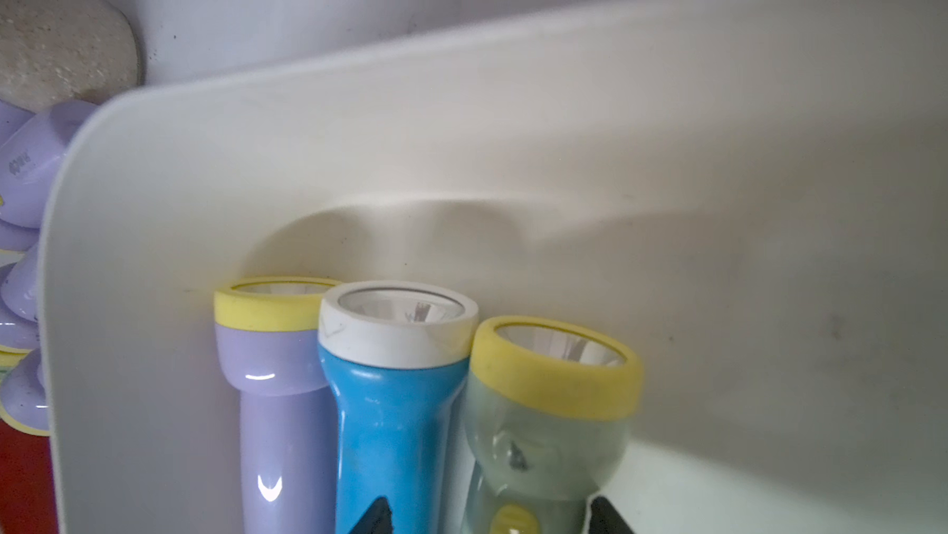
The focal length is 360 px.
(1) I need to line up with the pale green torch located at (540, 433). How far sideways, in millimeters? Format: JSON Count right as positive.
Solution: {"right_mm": 11}
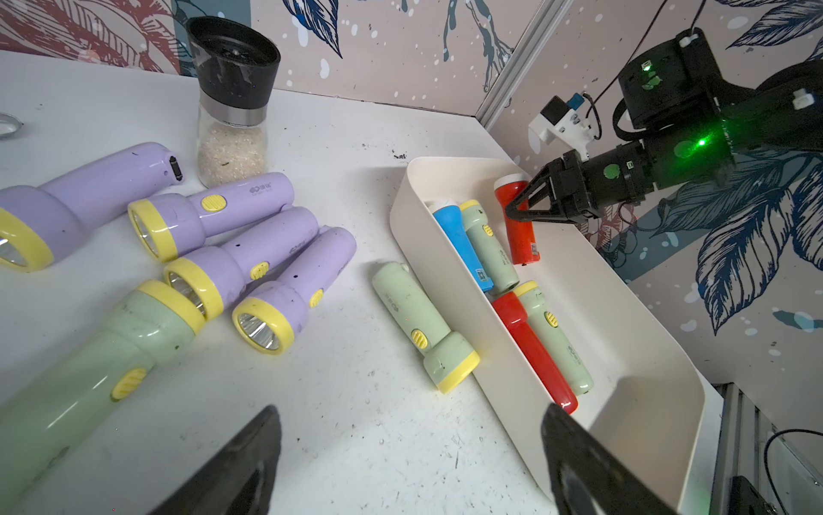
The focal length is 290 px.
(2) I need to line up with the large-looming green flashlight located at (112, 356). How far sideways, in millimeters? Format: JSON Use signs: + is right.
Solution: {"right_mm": -161}
